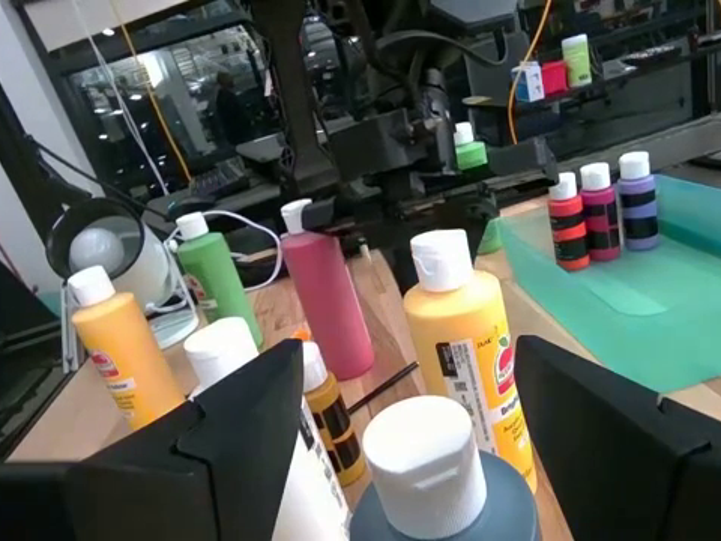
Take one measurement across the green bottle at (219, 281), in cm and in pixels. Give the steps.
Physical size: about 4.8 cm
Edge pixels: (194, 292), (237, 275)
Size in the image = sqrt((237 - 194)^2 + (292 - 275)^2) = 46 px
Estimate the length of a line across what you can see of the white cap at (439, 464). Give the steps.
Physical size: about 2.8 cm
Edge pixels: (373, 482), (477, 455)
Size in the image = sqrt((477 - 373)^2 + (482 - 455)^2) = 107 px
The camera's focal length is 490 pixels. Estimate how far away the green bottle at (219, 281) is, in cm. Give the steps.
Depth = focal length * physical size / size in the image = 490 * 4.8 / 46 = 51.1 cm
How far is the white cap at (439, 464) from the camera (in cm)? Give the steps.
Depth = focal length * physical size / size in the image = 490 * 2.8 / 107 = 12.8 cm
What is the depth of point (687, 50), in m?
2.26
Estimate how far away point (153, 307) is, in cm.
67.3
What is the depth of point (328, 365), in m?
0.45
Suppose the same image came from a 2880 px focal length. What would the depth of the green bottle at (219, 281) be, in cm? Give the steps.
Depth = focal length * physical size / size in the image = 2880 * 4.8 / 46 = 300.5 cm
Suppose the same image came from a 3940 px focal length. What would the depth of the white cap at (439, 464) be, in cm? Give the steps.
Depth = focal length * physical size / size in the image = 3940 * 2.8 / 107 = 103.1 cm
